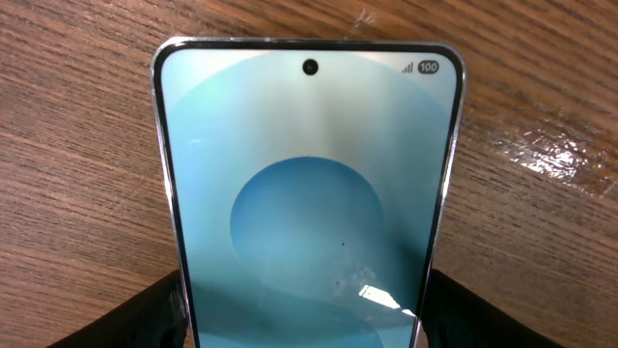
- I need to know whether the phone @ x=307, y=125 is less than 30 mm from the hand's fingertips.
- No.
